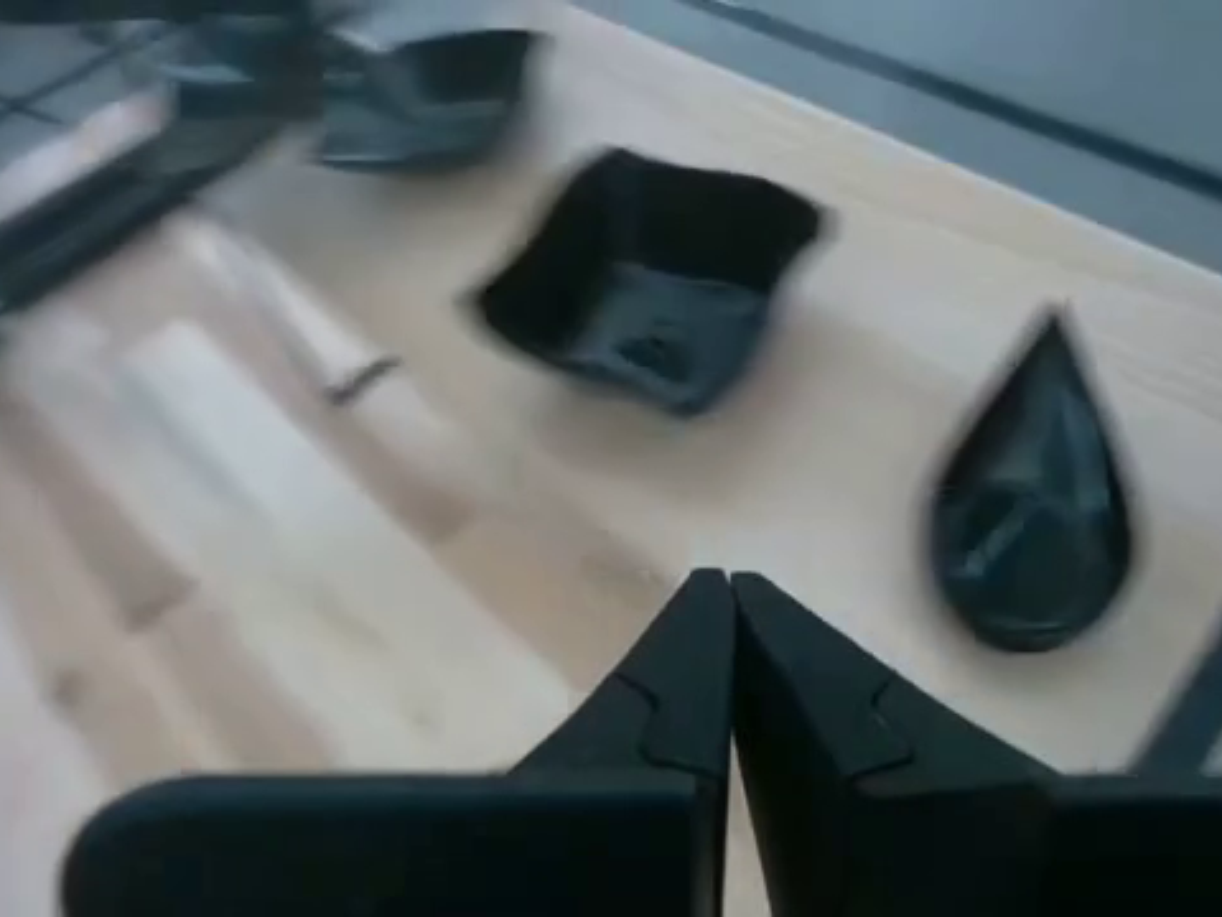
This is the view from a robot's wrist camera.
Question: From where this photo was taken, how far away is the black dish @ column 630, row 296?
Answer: That's 287 mm.

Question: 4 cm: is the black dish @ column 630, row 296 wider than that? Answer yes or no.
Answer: Yes.

